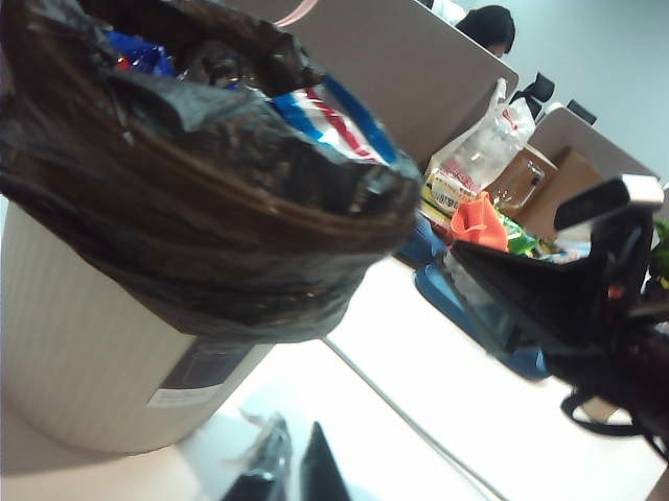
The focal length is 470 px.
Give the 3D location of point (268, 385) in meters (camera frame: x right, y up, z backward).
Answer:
(-0.075, -0.134, -0.475)

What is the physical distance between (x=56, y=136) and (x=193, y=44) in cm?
17.9

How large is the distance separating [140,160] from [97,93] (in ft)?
0.10

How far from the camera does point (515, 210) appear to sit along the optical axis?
107.3 centimetres

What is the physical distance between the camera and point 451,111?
92.5 centimetres

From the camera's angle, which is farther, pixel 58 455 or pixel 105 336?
pixel 58 455

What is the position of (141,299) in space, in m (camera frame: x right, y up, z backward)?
(-0.095, -0.022, -0.223)

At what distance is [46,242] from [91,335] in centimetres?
5.5

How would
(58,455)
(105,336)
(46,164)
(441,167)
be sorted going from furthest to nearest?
(441,167), (58,455), (105,336), (46,164)

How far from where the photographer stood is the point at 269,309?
233 mm

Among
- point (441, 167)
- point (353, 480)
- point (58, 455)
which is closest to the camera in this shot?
point (58, 455)

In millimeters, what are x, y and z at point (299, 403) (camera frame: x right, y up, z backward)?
(-44, -154, -480)

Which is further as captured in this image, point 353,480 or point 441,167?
point 441,167

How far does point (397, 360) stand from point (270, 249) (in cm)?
45.0

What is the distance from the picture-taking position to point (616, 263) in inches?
10.71

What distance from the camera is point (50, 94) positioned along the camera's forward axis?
18.9 cm

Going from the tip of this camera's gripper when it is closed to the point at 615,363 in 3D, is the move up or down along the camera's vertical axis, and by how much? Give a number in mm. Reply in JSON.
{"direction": "down", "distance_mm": 27}

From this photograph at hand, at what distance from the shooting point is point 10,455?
1.014ft

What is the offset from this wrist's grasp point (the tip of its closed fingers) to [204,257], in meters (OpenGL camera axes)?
(-0.051, 0.035, -0.112)

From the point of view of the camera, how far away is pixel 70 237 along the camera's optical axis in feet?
0.71

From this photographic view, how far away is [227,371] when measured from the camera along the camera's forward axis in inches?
12.27

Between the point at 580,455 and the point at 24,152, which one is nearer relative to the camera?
the point at 24,152

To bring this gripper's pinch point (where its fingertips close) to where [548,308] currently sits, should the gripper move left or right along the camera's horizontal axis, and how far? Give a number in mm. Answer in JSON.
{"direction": "right", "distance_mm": 127}

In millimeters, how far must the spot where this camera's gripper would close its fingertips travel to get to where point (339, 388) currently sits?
447

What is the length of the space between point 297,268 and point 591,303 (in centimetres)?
16.9

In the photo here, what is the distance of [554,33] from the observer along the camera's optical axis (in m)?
4.56

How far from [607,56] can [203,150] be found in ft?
16.86
